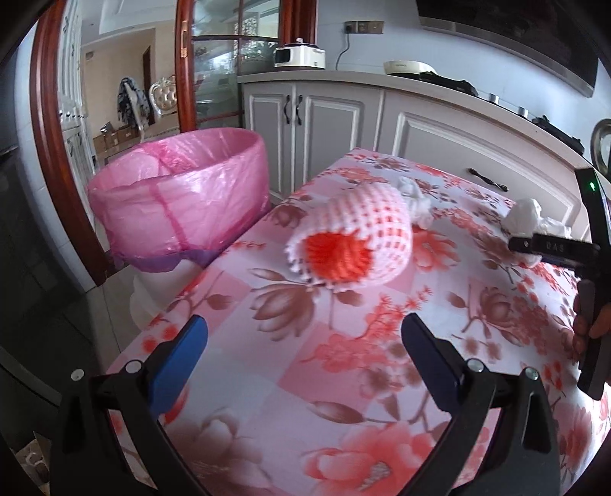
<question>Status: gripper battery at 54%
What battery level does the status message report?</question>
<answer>54%</answer>
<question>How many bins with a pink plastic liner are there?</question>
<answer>There is one bin with a pink liner.</answer>
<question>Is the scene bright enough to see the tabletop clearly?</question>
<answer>Yes, the tabletop is well lit and its pattern is easy to see.</answer>
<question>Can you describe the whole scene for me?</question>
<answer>This is a kitchen or dining area with a table covered in a pink and red floral cloth, holding a foam mesh sleeve with something red-orange inside and some crumpled white material. A bin with a pink plastic liner stands beside the table, and pale cabinets with a countertop run along the wall behind. Dark gripper jaws are in the foreground, and a hand holds another black device at the right edge.</answer>
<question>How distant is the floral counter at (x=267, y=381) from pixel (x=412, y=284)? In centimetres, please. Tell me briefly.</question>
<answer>Around 14.2 cm, point to point.</answer>
